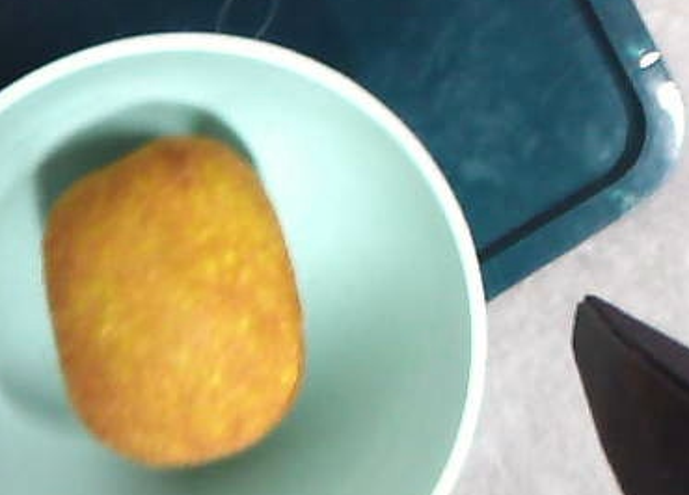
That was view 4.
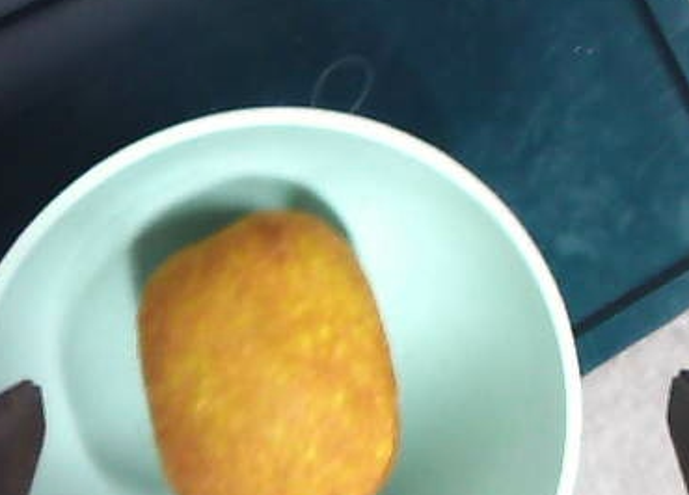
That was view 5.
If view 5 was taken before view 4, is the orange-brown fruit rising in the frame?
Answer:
yes
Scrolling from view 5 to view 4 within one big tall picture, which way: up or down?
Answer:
down
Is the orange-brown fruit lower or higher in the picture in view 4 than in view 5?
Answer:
higher
